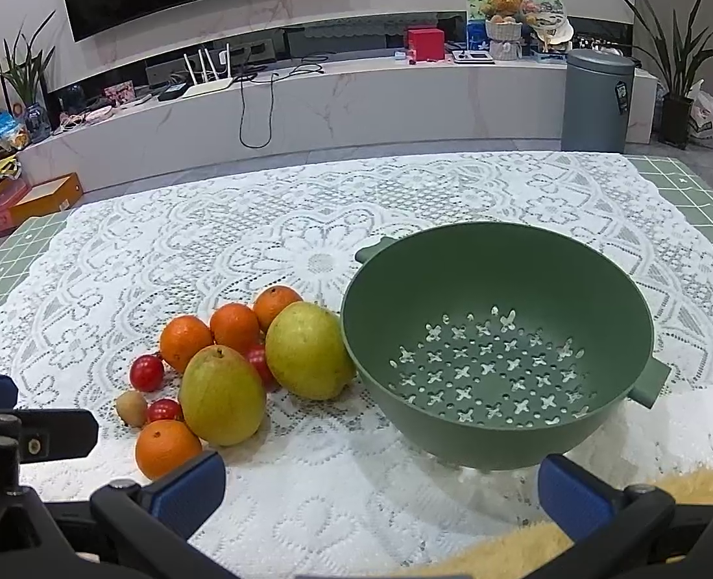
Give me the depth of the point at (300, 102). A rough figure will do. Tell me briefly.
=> In camera coordinates, the point at (300, 102) has a depth of 70 in.
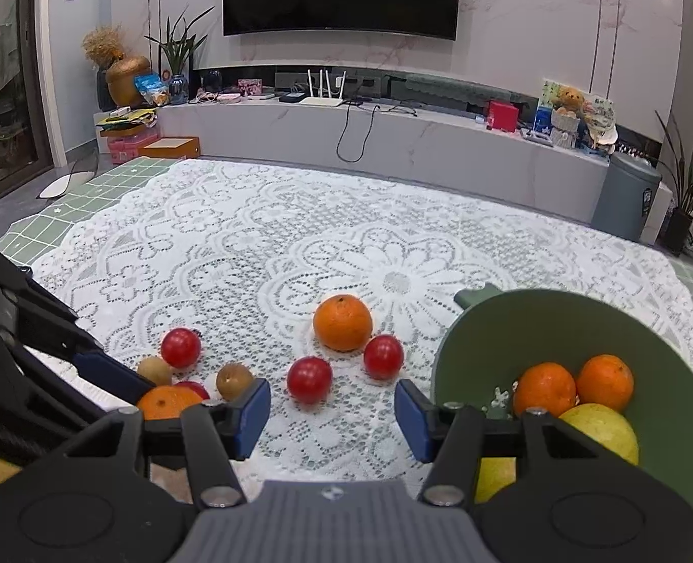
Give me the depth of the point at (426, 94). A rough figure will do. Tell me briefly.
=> In camera coordinates, the point at (426, 94) has a depth of 70 in.
